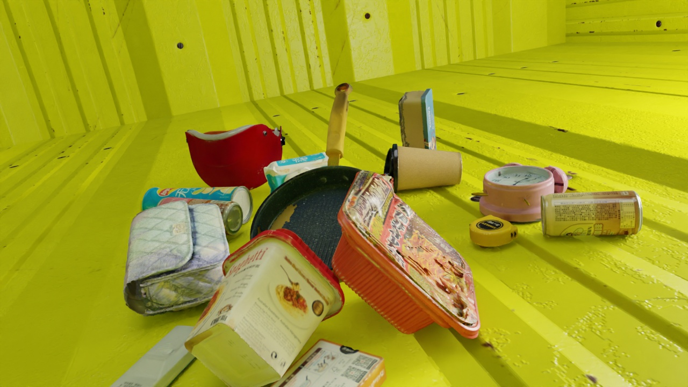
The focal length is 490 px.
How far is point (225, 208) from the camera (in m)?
0.83
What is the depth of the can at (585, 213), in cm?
65.7
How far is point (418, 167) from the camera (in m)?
0.88
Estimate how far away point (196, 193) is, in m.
0.90
